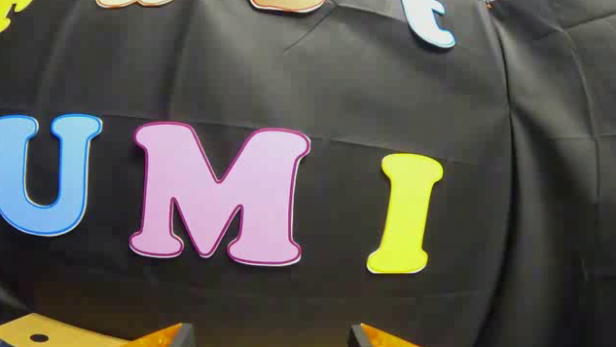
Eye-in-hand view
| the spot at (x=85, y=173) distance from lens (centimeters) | 57.0 |
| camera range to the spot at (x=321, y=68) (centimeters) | 69.7 |
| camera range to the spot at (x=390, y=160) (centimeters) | 70.5 |
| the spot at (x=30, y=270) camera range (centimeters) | 52.6 |
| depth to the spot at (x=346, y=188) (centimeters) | 67.7 |
